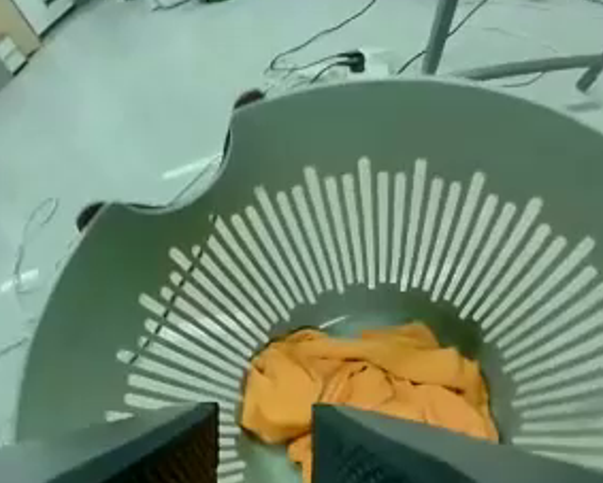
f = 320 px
Between the point at (33, 45) and the point at (3, 24), the one closer to the camera is the point at (3, 24).
Relative to the camera, the point at (292, 45) sits at a depth of 34.6 inches.
Of the point at (275, 77) and the point at (69, 98), the camera is farther from the point at (69, 98).
The image puts the point at (290, 32) at a depth of 36.9 inches.
